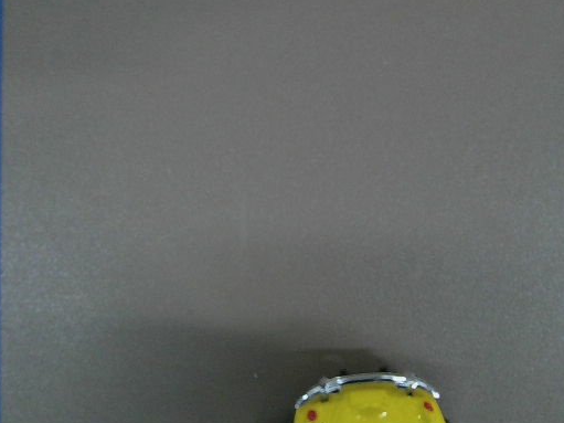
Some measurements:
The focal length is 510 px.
Please tell me the depth of the surface at <497, 66> as seen from the camera. Roughly is fine. 6 in.
From where this photo was taken, how far away is the surface at <539, 388>? Roughly is fine. 6 in.
Range to the surface at <57, 110>? Roughly is fine. 6 in.
Range to the surface at <427, 115>? Roughly is fine. 6 in.
Compute the depth of the surface at <319, 332> in camera coordinates. Roughly is fine. 6 in.
Looking at this photo, what's the depth of the surface at <472, 310>? Roughly is fine. 6 in.
Estimate depth: the surface at <401, 105>. Roughly is fine. 6 in.
